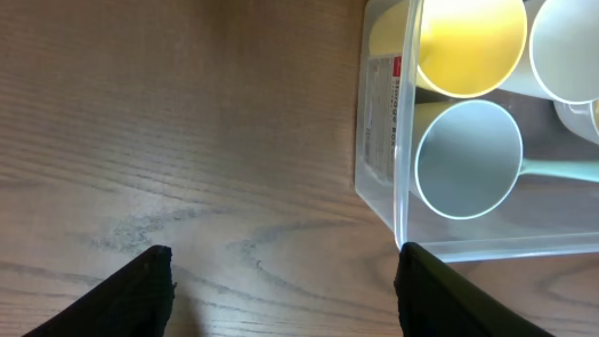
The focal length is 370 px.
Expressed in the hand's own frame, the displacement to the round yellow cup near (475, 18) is 13.5 centimetres right, 3.1 centimetres up and 18.9 centimetres forward.
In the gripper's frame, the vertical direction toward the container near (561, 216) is down.
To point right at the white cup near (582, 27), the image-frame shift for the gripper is up.
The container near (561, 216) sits 39.7 centimetres from the gripper's fingertips.
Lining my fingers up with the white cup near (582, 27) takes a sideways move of 19.8 centimetres right.
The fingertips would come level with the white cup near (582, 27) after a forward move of 17.4 centimetres.
